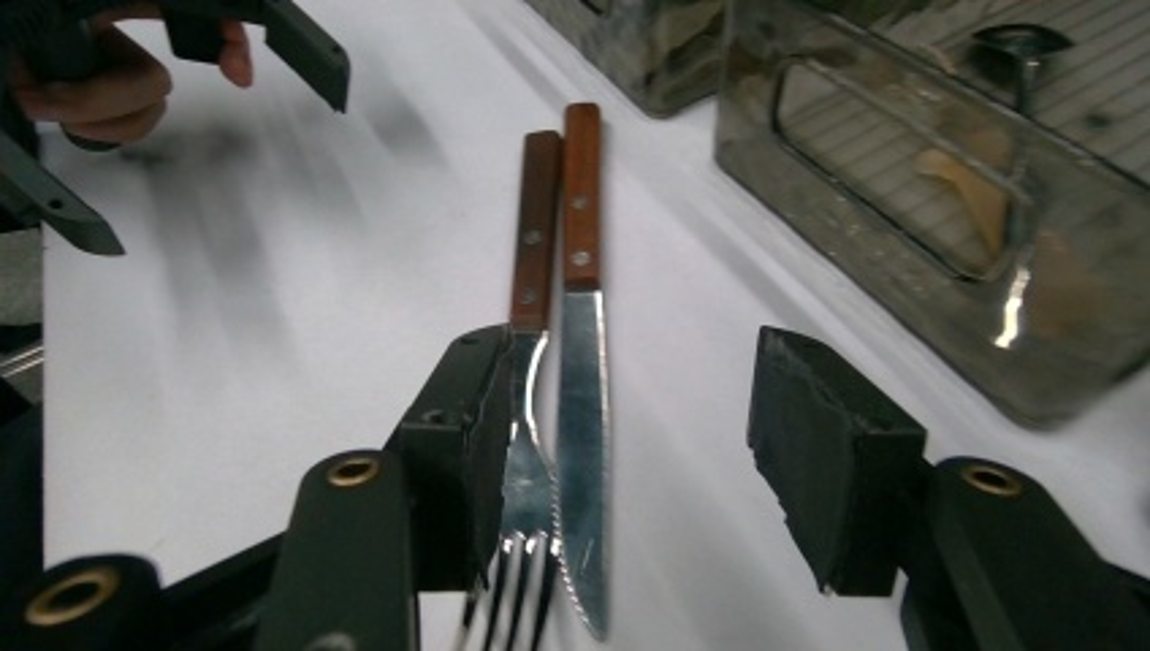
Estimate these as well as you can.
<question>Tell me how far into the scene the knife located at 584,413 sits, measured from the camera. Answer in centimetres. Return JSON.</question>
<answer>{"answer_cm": 18}</answer>
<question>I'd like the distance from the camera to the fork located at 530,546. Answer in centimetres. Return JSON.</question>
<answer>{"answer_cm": 16}</answer>
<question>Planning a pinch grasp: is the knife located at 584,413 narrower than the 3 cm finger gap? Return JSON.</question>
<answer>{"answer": true}</answer>
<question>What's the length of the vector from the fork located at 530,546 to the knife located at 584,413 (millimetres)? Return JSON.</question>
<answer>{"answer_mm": 41}</answer>
